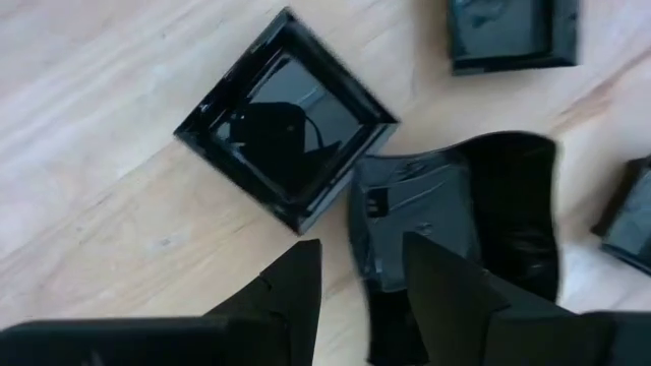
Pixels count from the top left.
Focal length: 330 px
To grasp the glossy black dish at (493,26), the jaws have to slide right.
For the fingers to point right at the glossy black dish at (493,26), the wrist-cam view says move up.
